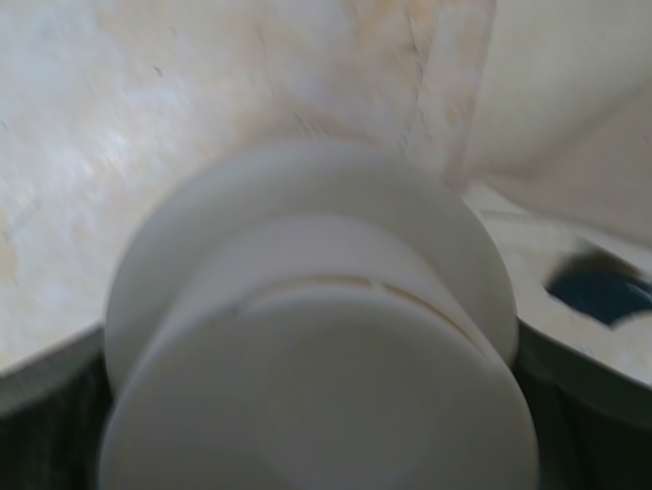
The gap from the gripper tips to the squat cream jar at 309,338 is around 3 in.
